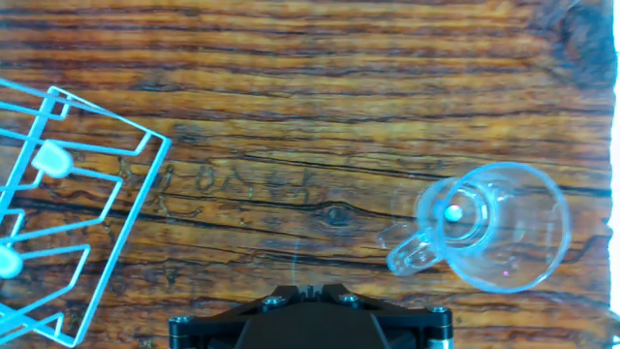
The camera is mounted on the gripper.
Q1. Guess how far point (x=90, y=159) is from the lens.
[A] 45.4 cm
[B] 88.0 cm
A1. A

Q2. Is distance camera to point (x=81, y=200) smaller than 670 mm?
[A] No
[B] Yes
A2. B

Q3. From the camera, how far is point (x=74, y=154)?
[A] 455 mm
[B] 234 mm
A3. A

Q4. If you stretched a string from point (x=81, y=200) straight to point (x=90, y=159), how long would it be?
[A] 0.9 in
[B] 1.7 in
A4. B

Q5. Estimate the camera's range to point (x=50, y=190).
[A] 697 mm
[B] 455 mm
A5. B

